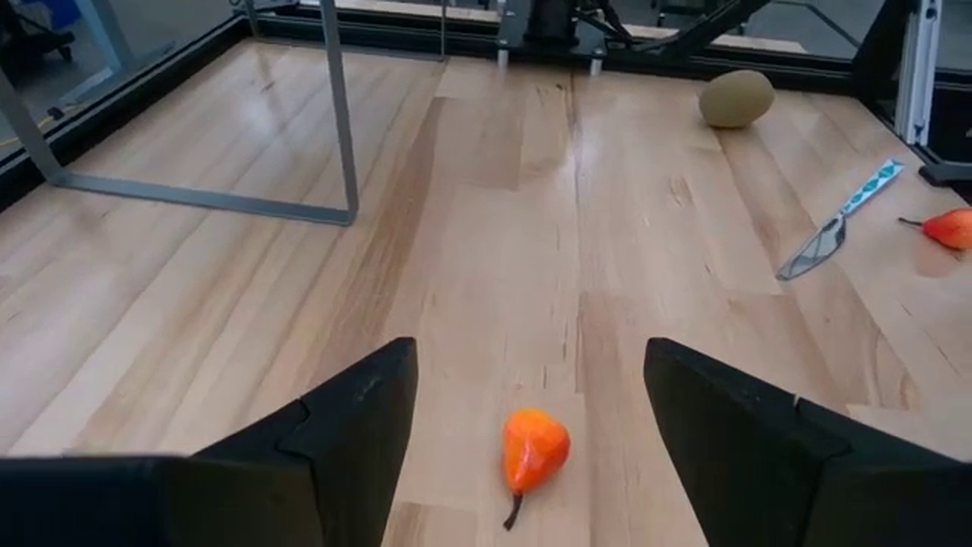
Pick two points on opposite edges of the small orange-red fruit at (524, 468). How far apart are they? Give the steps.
Actual size ≈ 2.3 cm
Opposite edges: (503, 468), (557, 470)
Size in pixels = √((557 − 503)² + (470 − 468)²) = 54 px
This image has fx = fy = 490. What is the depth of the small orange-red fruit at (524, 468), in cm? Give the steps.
Depth = focal length × actual size ÷ size in pixels = 490 × 2.3 ÷ 54 = 20.9 cm
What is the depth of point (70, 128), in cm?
37.2
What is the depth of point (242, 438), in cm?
6.3
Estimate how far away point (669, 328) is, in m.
0.289
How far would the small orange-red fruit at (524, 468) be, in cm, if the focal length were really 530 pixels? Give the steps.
Depth = focal length × actual size ÷ size in pixels = 530 × 2.3 ÷ 54 = 22.6 cm
